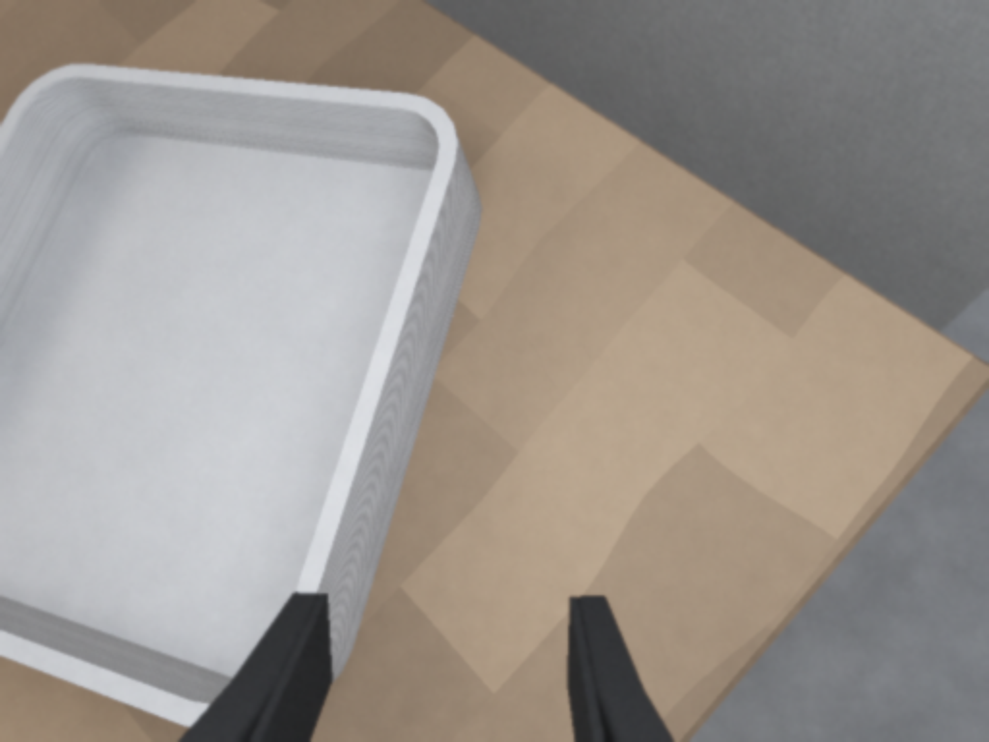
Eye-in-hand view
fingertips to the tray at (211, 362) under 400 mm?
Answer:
Yep.
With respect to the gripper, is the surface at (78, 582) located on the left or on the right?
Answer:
Left.
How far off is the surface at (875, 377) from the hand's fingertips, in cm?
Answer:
About 15.3 cm.
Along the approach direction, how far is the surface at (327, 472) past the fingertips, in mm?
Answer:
About 104 mm.
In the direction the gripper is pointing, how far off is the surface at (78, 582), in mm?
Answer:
About 99 mm.
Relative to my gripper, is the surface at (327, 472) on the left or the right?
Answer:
Left.
